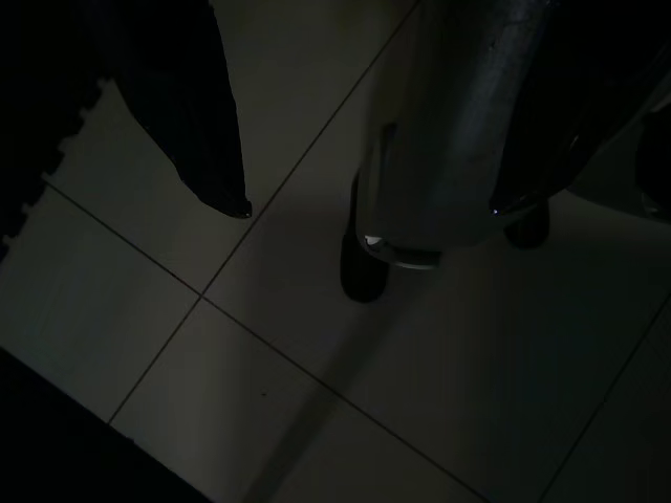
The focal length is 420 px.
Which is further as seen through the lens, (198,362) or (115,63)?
(198,362)

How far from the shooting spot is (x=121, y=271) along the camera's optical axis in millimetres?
675

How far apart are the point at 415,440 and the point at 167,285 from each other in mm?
461

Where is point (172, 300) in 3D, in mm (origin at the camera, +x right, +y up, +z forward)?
(-260, -64, 668)

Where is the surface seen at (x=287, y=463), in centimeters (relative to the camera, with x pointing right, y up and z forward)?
(-7.3, -31.7, 64.9)

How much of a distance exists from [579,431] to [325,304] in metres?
0.437

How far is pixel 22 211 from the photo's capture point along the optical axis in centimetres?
68.8

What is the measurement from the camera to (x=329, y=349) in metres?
0.654

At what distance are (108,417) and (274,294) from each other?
1.079 feet

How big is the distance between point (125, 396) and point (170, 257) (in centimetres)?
23.3

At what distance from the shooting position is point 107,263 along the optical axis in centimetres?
67.7

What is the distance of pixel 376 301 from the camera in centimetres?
65.3

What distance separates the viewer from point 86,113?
0.702 metres

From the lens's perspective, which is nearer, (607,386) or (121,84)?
(121,84)

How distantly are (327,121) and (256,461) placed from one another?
550 mm

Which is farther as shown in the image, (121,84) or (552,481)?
(552,481)

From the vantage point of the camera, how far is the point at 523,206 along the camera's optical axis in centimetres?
10.2

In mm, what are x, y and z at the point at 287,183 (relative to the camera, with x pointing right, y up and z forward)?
(-75, 122, 669)

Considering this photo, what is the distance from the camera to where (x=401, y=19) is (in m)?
0.668

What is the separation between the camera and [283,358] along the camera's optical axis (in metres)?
0.656

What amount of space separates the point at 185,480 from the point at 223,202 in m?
0.700
